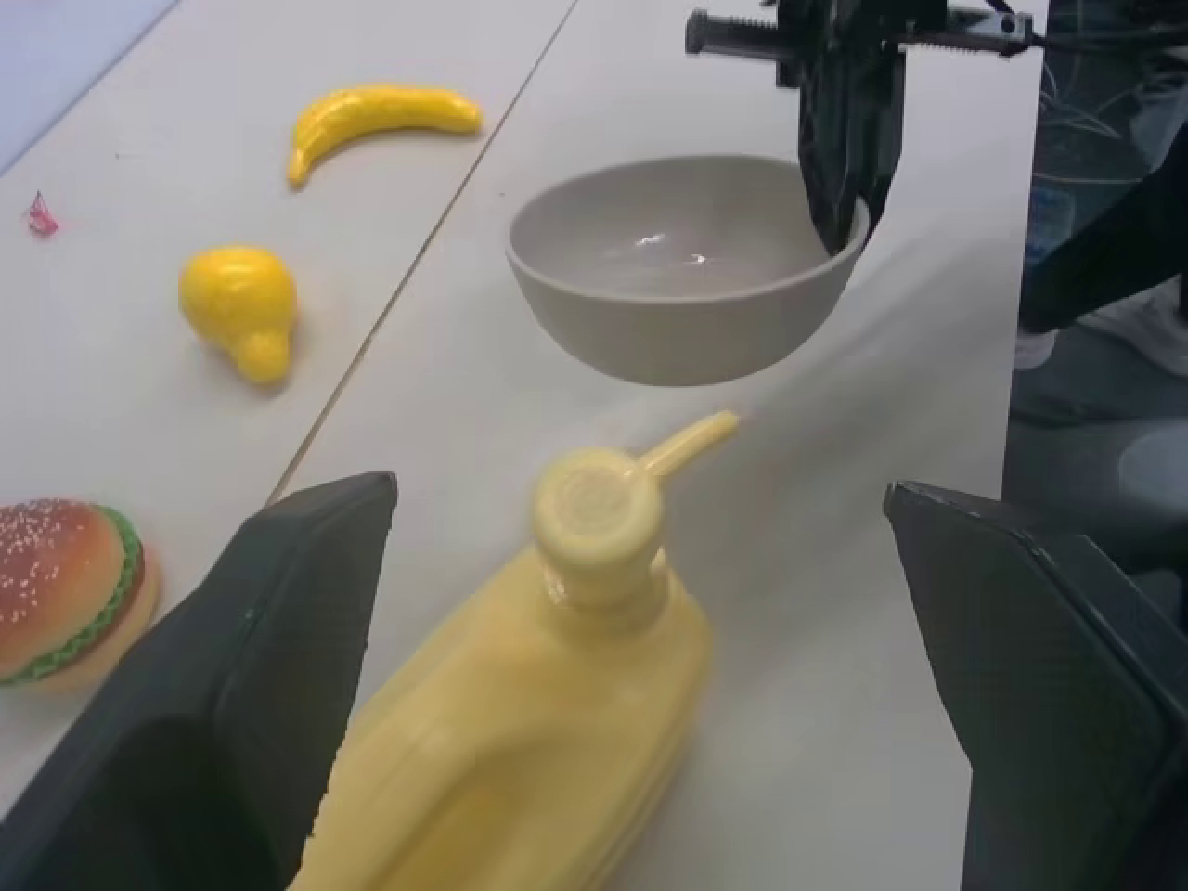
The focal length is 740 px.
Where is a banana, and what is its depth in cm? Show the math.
Location: (344, 116)
Edges: (292, 147), (458, 95)
Size in pixels = √((458 - 292)² + (147 - 95)²) = 174 px
Real size ≈ 11.4 cm
Distance from the camera = focal length × real size / size in pixels = 740 × 11.4 / 174 = 48.5 cm
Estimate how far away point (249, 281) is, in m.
0.35
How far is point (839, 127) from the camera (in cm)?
23.1
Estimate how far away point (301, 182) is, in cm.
46.9
